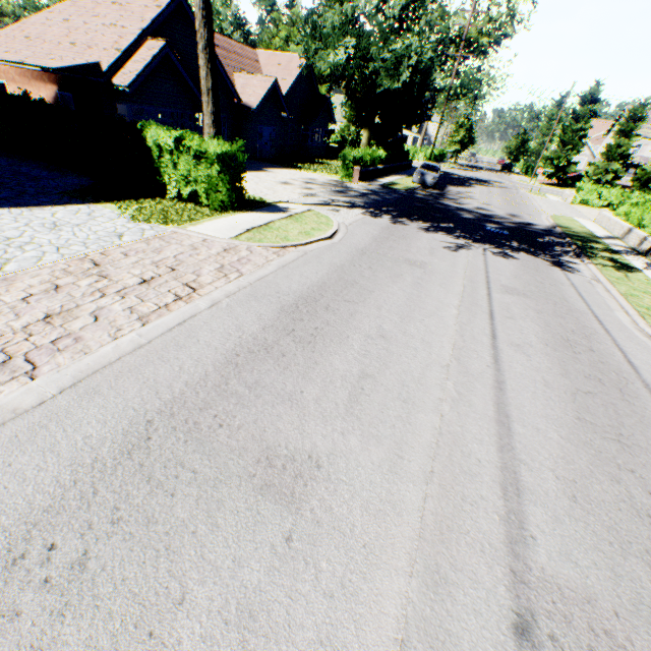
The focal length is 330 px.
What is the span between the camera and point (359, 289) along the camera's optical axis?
25.4 ft

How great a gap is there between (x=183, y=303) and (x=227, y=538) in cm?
428

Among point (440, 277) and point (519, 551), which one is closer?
point (519, 551)

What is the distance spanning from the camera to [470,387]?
523 cm

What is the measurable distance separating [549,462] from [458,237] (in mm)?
11077

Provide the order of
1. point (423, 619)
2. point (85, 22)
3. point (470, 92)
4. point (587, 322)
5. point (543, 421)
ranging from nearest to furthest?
point (423, 619)
point (543, 421)
point (587, 322)
point (85, 22)
point (470, 92)

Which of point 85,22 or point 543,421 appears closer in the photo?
point 543,421

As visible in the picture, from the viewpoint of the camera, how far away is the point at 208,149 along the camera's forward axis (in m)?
10.1

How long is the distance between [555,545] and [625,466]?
1.95 meters

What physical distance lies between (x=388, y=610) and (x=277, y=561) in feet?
3.21

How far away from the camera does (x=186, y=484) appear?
325cm

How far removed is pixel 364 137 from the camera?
29469 millimetres

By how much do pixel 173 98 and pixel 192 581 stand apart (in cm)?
2182

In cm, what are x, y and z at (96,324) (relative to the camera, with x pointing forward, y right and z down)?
(509, -359, -1)

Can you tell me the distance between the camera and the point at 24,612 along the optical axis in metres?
2.31

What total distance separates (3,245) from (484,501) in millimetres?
10029

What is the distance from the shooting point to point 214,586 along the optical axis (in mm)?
2600

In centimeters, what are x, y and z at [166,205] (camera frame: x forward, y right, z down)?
(1098, -537, -403)

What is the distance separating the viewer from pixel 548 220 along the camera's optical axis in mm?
20609

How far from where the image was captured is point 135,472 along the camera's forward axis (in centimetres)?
327

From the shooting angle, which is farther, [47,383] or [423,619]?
[47,383]

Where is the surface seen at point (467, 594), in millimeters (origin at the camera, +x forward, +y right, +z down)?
(2812, 1226, 2325)

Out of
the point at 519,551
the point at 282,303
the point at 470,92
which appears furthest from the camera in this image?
the point at 470,92
